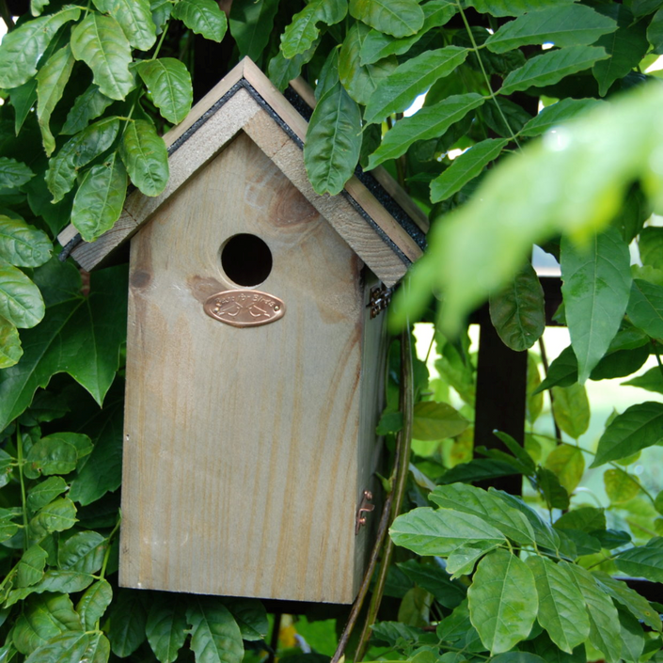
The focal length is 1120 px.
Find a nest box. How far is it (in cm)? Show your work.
Pixel: (252, 356)
Endpoints: (244, 593), (256, 67)
Apparent size = √((256 - 244)² + (593 - 67)²) = 526 px
Actual size ≈ 28.6 cm
Distance from the camera = focal length · actual size / apparent size = 1120 · 28.6 / 526 = 60.9 cm
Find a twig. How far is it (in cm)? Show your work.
Pixel: (397, 485)
Endpoints: (357, 660), (408, 324)
Apparent size = √((408 - 357)² + (660 - 324)²) = 340 px
Actual size ≈ 20.5 cm
Distance from the camera = focal length · actual size / apparent size = 1120 · 20.5 / 340 = 67.5 cm
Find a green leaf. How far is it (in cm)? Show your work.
Pixel: (594, 295)
Endpoints: (583, 382), (604, 231)
Apparent size = √((604 - 583)² + (382 - 231)²) = 152 px
Actual size ≈ 6.7 cm
Distance from the camera = focal length · actual size / apparent size = 1120 · 6.7 / 152 = 49.4 cm
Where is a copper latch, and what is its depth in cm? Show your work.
Pixel: (363, 510)
Endpoints: (355, 534), (370, 491)
Apparent size = √((370 - 355)² + (534 - 491)²) = 46 px
Actual size ≈ 2.5 cm
Distance from the camera = focal length · actual size / apparent size = 1120 · 2.5 / 46 = 60.9 cm
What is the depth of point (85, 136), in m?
0.598
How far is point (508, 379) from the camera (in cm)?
82.0
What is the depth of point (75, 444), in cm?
65.2
